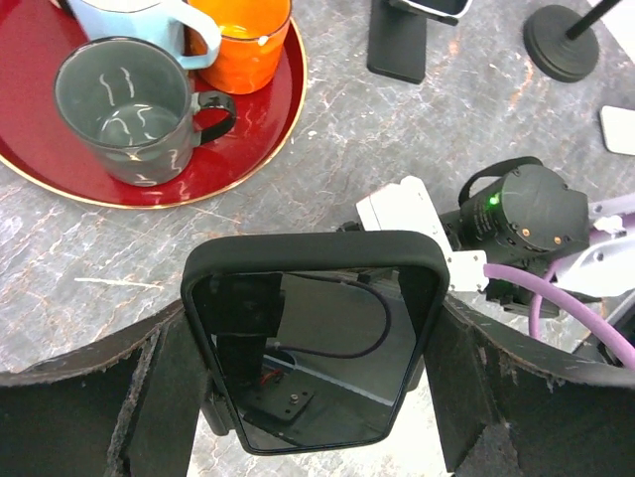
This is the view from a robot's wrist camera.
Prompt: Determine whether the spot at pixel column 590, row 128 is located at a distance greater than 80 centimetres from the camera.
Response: No.

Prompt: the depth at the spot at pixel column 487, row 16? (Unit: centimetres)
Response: Estimated at 51 centimetres.

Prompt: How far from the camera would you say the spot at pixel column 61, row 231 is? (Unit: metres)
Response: Somewhere near 0.33 metres.

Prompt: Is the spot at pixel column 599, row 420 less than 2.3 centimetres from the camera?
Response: No.

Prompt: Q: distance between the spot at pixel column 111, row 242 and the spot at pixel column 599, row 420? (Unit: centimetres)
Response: I'd say 36 centimetres.

